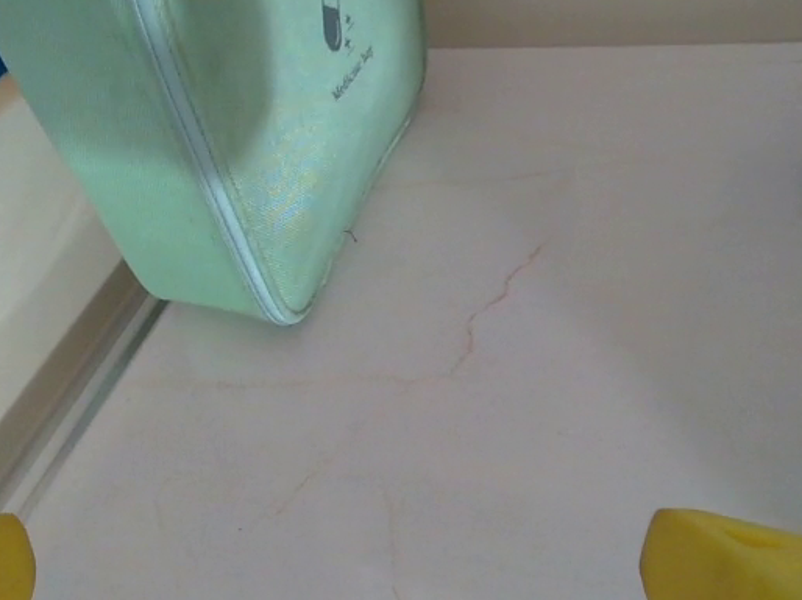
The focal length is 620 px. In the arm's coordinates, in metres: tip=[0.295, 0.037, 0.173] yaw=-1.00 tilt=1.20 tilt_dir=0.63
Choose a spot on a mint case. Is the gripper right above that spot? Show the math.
Mint case: pixel (216, 98)
Spot straight below the gripper: below the image
Offset right in the image ≈ -0.044 m
Offset up in the image ≈ 0.181 m
Image right, in the arm's axes = (cos(yaw), sin(yaw)) = (cos(-1.00), sin(-1.00)) = (0.540, -0.841)
Image up, in the arm's axes = (-sin(yaw), cos(yaw)) = (0.841, 0.540)
Move = offset right * image right + offset up * image up = -0.044 * (0.540, -0.841) + 0.181 * (0.841, 0.540) = (0.128, 0.135) m
New position = tip + move = (0.295, 0.037) + (0.128, 0.135) = (0.423, 0.172) m
Length of the move = sqrt(0.128^2 + 0.135^2) = 0.186 m
Lined up (within 0.02 m)? 0.186 >= 0.02, so no
